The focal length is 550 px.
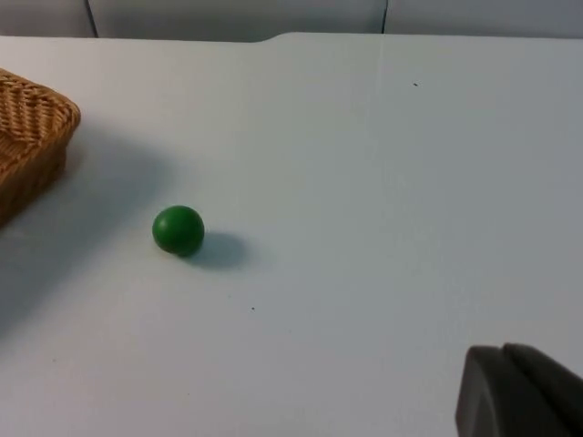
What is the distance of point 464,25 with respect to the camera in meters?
0.787

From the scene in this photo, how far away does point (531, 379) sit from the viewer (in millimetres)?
102

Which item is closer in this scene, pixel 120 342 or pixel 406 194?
pixel 120 342

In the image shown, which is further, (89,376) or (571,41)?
(571,41)

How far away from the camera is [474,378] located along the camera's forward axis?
0.367 ft

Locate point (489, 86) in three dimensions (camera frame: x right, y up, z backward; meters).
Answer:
(0.241, 0.179, -0.677)

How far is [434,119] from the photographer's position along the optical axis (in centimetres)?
63.4

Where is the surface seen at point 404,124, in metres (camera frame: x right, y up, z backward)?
(0.129, 0.125, -0.628)

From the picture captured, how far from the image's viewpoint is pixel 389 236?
1.691 ft

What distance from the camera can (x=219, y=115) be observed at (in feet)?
2.094

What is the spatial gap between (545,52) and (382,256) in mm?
427

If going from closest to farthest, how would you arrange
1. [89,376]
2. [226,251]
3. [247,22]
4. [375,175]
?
1. [89,376]
2. [226,251]
3. [375,175]
4. [247,22]

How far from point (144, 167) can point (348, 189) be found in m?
0.212

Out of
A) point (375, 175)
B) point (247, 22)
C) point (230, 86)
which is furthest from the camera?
point (247, 22)

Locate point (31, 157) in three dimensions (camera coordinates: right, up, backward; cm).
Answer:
(-22.9, 6.8, -49.5)

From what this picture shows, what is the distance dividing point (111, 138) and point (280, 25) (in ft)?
1.050

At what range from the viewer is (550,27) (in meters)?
0.782

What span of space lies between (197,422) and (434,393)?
0.173m

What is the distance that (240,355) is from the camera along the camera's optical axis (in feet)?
1.414

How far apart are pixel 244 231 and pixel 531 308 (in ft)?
0.840

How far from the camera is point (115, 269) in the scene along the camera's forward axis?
0.487 m

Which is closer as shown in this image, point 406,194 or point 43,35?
point 406,194
